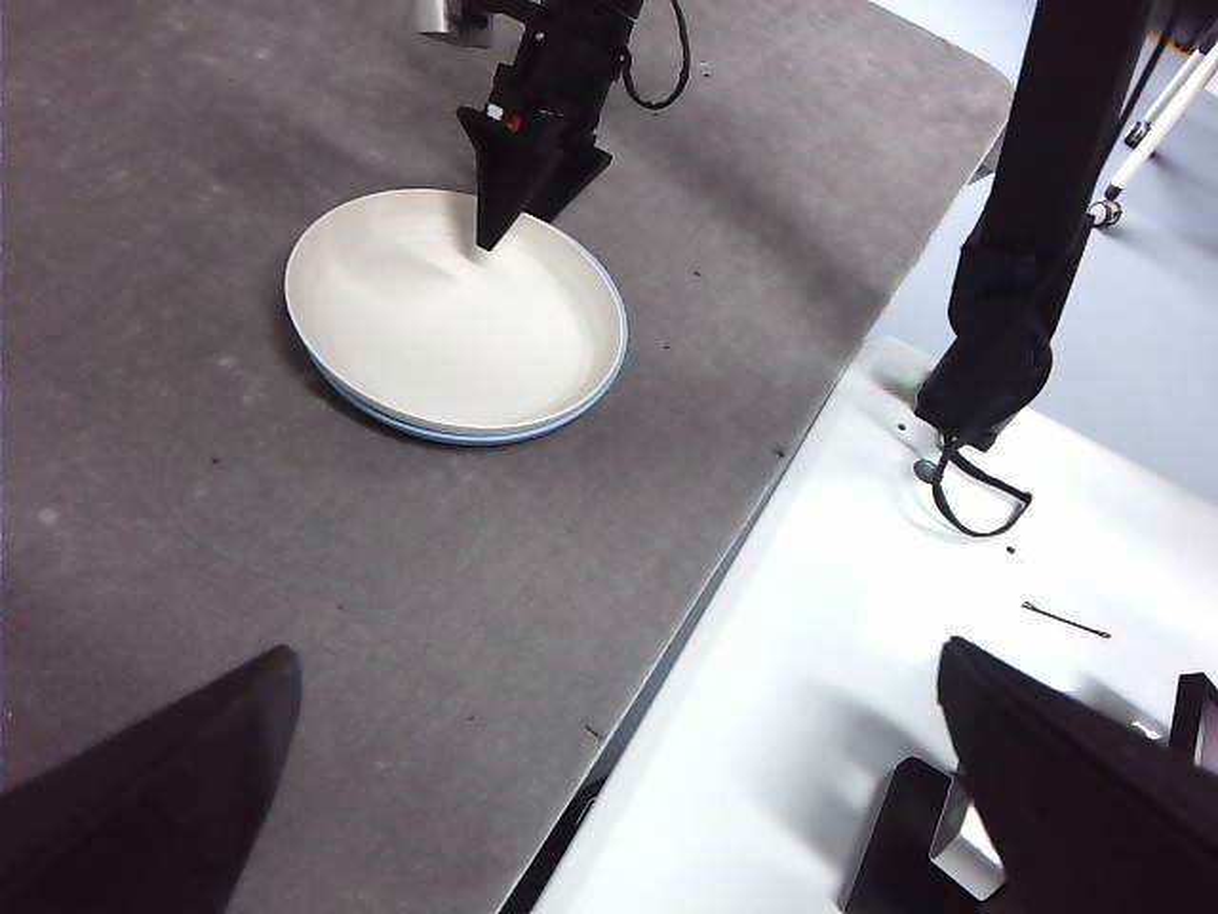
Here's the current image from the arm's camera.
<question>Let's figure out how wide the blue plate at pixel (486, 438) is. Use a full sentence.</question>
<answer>The blue plate at pixel (486, 438) is roughly 0.208 m across.</answer>
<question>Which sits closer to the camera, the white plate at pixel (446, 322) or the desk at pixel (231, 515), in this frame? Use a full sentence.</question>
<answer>For the white plate at pixel (446, 322) versus the desk, closer to the camera is the desk.</answer>
